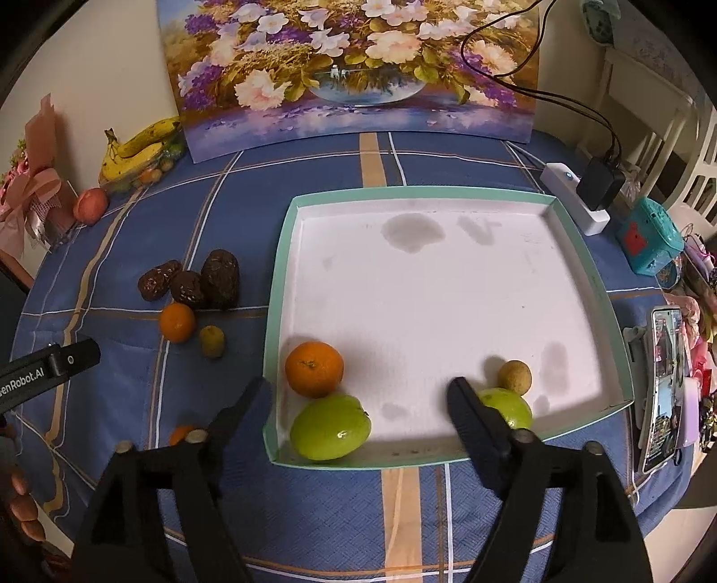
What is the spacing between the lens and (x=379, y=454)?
168 millimetres

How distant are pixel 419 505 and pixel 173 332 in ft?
0.772

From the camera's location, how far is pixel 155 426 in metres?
0.178

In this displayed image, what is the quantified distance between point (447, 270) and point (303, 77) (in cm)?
34.2

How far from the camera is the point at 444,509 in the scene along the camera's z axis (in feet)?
0.473

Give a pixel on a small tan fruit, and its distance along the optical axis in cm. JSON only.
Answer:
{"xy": [516, 377], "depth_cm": 16.1}

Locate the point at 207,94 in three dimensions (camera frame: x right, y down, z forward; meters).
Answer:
(-0.234, -0.333, 0.282)

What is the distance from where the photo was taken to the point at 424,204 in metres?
0.257

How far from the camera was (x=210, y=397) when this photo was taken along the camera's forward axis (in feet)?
0.629

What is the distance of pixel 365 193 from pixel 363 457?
225mm

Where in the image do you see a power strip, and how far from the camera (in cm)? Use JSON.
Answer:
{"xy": [576, 197], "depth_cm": 24.8}

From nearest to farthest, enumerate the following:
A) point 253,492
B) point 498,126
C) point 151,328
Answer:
point 253,492 < point 151,328 < point 498,126

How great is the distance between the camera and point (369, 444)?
0.563ft

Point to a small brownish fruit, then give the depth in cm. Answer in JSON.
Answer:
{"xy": [212, 341], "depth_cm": 19.9}

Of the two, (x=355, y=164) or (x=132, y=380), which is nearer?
(x=132, y=380)

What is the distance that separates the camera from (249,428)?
82mm

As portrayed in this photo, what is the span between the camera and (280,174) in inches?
12.41

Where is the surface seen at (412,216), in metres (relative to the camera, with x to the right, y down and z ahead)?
(0.056, -0.091, 0.261)

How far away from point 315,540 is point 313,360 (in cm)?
13.2

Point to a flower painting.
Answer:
[350, 67]

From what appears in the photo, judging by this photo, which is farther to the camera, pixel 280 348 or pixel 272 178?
pixel 272 178
